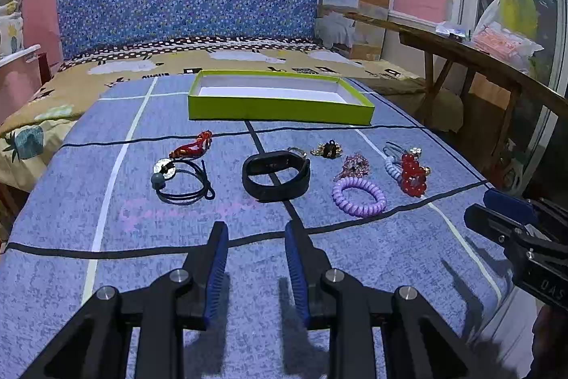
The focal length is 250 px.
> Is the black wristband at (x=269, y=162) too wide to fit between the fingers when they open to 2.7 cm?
yes
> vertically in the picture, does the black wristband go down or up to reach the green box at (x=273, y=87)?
up
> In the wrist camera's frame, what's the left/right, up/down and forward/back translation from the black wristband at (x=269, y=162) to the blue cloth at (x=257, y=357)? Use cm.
1.2 cm left / 10.6 cm down / 13.7 cm back
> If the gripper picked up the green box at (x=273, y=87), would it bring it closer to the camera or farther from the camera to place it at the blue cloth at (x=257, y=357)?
closer
